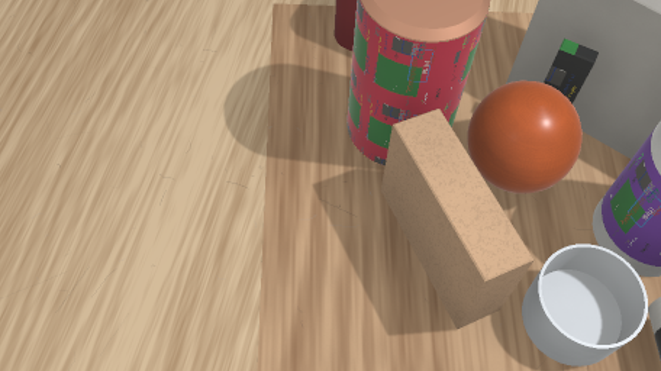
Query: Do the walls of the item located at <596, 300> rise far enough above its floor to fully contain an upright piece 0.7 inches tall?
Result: Yes
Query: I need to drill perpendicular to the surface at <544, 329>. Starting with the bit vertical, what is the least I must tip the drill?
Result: About 89 degrees
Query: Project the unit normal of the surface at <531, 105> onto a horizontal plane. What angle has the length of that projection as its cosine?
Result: About 82 degrees
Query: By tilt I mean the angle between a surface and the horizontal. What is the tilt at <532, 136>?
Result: About 35 degrees
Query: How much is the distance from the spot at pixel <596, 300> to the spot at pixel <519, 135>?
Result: About 4.1 inches
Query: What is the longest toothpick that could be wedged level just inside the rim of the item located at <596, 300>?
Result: About 2.2 inches
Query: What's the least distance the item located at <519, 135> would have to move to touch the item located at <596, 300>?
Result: About 1.6 inches
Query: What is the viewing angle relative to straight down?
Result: About 31 degrees
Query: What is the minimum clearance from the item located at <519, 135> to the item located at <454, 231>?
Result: About 0.9 inches
